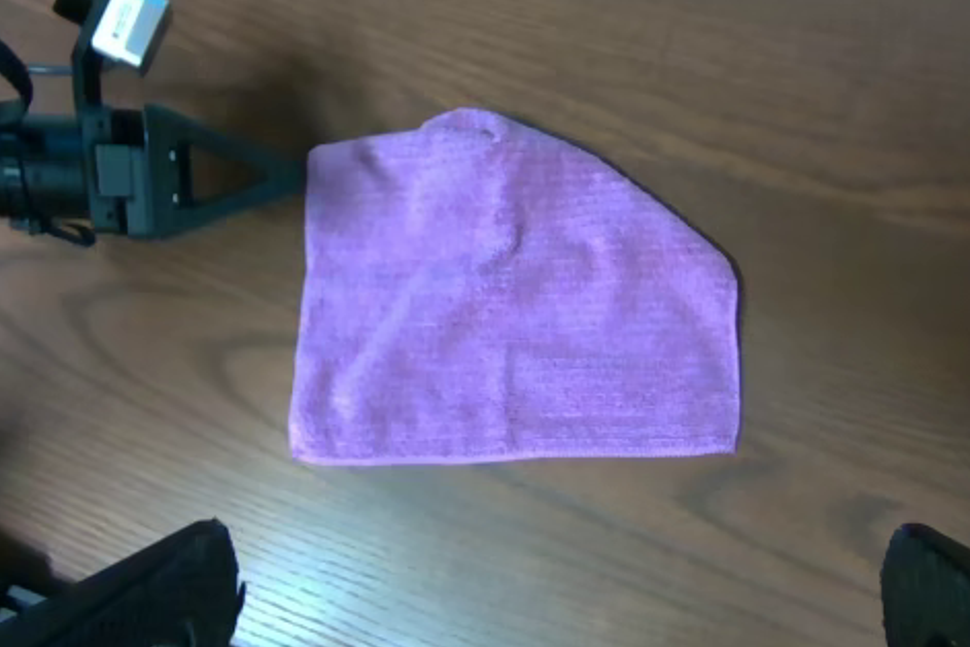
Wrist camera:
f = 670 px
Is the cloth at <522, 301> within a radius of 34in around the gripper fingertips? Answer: yep
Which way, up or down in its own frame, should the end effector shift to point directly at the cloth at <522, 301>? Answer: down
